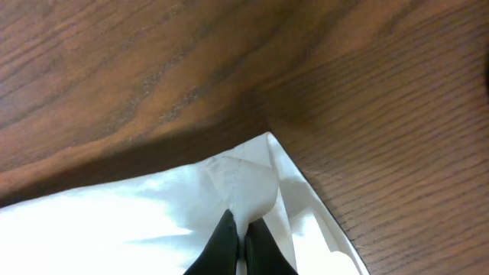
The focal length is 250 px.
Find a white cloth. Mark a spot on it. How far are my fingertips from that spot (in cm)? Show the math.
Where the fingertips would meet: at (241, 227), depth ≈ 9.5 cm
White cloth: at (130, 226), depth ≈ 15.7 cm
Ahead = object depth - fingertip depth = 15.7 - 9.5 = 6.2 cm
Right of the fingertips ≈ -7.1 cm
Down from the fingertips ≈ 2.3 cm
Total distance = √(ahead² + right² + down²) = √(6.2² + (-7.1)² + 2.3²) = 9.7 cm
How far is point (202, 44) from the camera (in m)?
0.145
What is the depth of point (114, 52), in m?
0.154
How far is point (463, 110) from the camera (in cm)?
12.9
